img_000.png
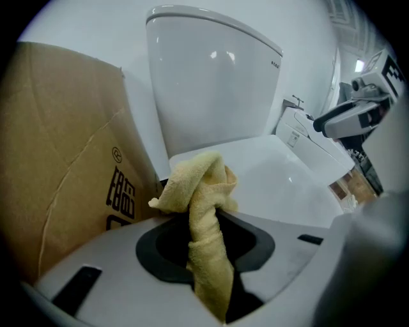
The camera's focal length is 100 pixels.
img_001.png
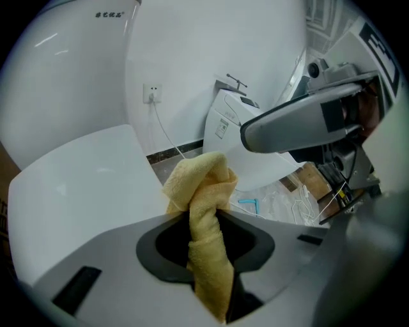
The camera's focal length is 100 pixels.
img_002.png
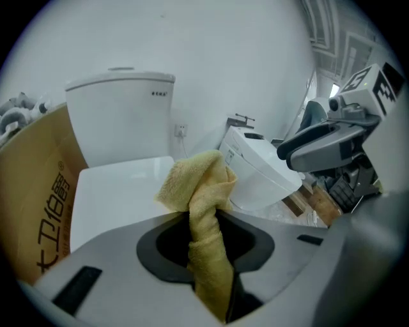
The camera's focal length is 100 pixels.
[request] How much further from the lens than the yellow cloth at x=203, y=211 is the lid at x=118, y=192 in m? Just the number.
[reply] 0.131
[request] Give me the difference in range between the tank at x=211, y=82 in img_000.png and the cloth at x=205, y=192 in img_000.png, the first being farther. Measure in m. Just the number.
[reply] 0.072
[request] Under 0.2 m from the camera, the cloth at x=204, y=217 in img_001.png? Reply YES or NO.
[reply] YES
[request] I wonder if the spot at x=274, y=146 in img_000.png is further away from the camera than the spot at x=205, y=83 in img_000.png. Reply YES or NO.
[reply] YES
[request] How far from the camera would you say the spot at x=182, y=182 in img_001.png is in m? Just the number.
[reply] 0.085
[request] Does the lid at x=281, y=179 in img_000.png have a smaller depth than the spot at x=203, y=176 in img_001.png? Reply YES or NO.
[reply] NO
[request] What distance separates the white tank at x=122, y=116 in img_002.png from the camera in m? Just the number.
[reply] 0.233
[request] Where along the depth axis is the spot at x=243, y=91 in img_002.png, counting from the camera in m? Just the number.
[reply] 0.645
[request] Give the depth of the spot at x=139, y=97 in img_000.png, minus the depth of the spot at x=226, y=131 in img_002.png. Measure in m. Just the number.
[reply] -0.562
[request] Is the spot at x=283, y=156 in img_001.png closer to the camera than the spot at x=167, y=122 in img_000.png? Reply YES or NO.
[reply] NO
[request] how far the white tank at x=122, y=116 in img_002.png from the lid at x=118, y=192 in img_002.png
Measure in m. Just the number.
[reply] 0.236
